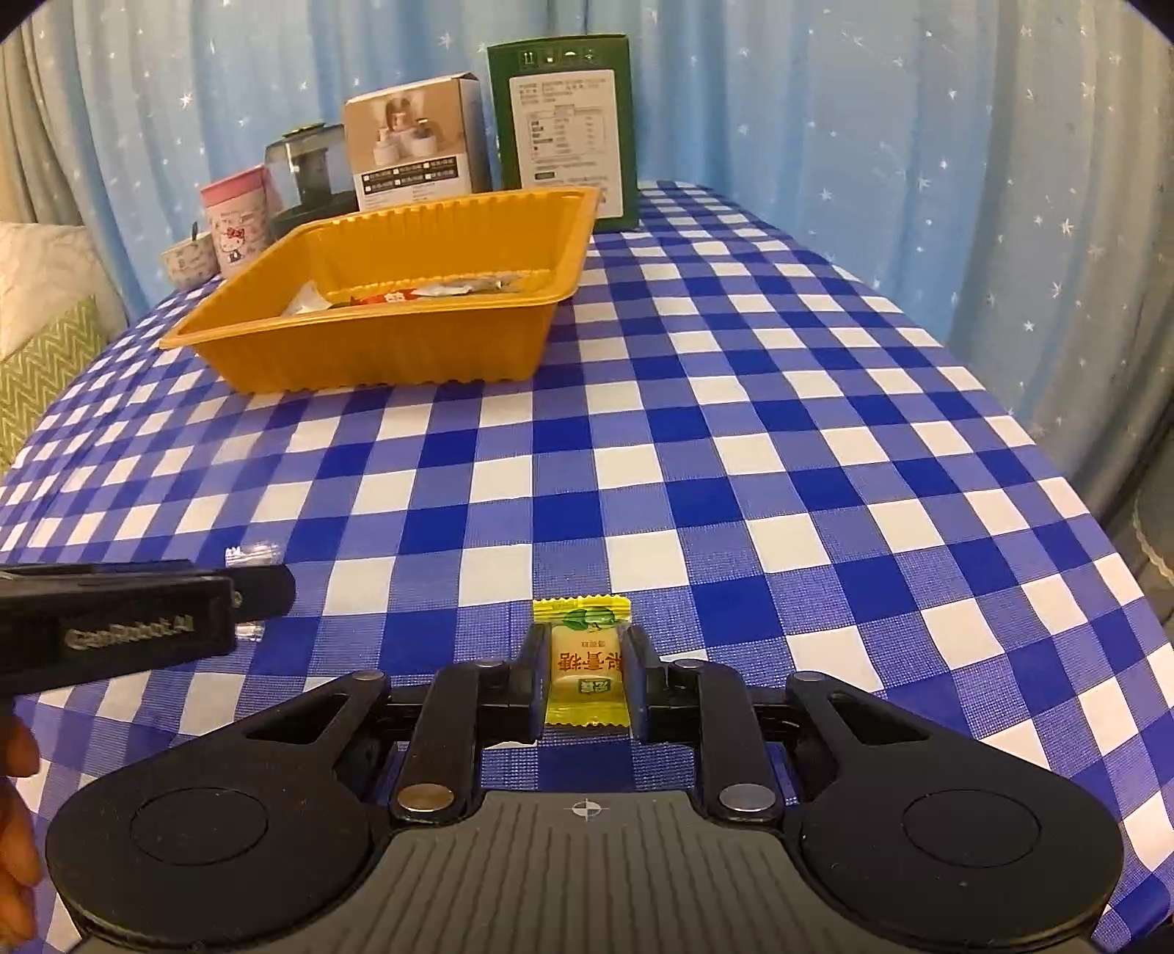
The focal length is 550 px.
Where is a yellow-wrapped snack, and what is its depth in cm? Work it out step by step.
Location: (585, 624)
Opposite edges: (582, 596), (582, 726)
Span in the image = 726 - 596 = 130 px
True span ≈ 3.5 cm
Distance from the camera = focal length · true span / span in the image = 550 · 3.5 / 130 = 14.8 cm
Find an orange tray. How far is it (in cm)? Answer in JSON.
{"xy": [527, 233], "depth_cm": 39.1}
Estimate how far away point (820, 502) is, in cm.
21.7
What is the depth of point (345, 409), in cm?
29.4
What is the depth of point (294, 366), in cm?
29.3
